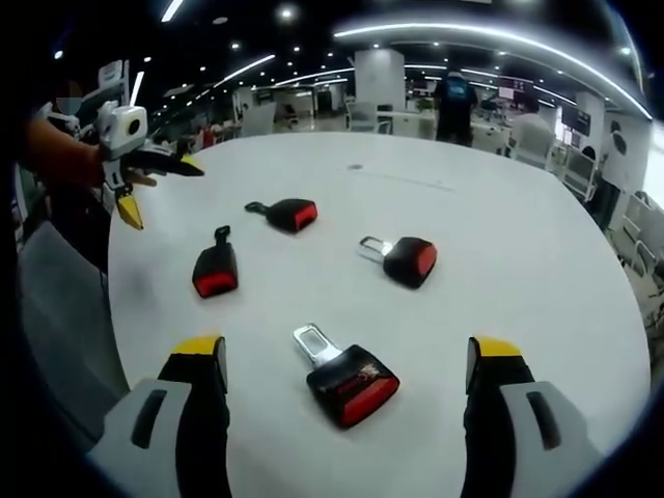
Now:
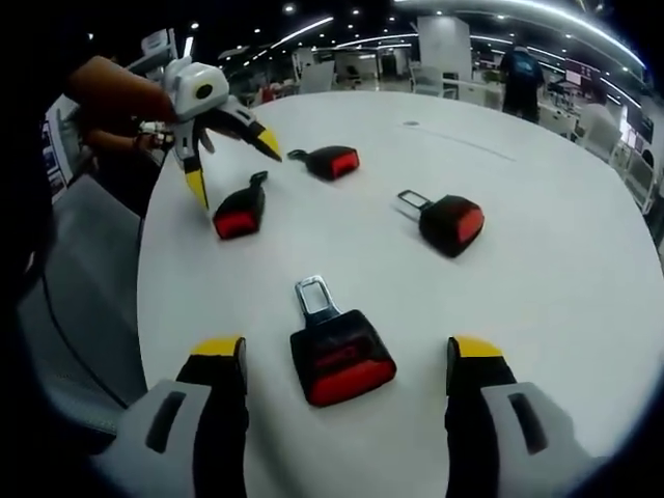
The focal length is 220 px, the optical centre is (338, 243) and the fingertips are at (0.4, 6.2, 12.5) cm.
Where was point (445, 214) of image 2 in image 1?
[405, 254]
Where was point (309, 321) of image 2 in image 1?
[316, 362]
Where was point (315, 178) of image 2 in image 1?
[279, 231]
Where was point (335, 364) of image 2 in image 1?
[354, 388]
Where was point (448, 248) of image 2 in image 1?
[411, 282]
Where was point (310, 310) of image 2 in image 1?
[313, 353]
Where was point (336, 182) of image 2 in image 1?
[299, 233]
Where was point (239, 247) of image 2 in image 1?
[222, 305]
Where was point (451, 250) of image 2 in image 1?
[414, 284]
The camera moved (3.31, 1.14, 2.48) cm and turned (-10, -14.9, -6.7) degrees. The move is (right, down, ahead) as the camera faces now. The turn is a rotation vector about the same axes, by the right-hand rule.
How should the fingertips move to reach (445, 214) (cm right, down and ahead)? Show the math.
Same point in image 1: (405, 254)
Lens distortion: too large to triangulate
Estimated depth ≈ 16.5 cm
Right of the camera ≈ 8.8 cm
Down from the camera ≈ -2.4 cm
Offset = (right, down, depth) - fingertips = (8.8, -2.4, 16.5) - (0.4, 6.2, 12.5) = (8.4, -8.6, 4.0) cm
Between the fingers? no
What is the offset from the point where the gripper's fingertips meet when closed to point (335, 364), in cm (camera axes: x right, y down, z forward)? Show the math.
Same point in image 1: (354, 388)
Lens distortion: significant, but it mostly cancels in the depth
Without the rotation = (354, 388) rotated by (10, 14.9, 6.7) degrees = (395, 347)
Parallax in x = 395 - 335 = 60 px
Pixels from centre = 395 - 338 = 57 px
Depth = (focal length · move right - pixels from centre · move ahead) / parallax = (220 · 3.31 - 57 · 2.48) / 60 = (728.2 - 141.36) / 60 = 586.84 / 60 = 9.8 cm
Right of the camera ≈ -0.2 cm
Down from the camera ≈ 6.0 cm
Offset = (right, down, depth) - fingertips = (-0.2, 6.0, 9.8) - (0.4, 6.2, 12.5) = (-0.6, -0.2, -2.7) cm
Between the fingers? maybe
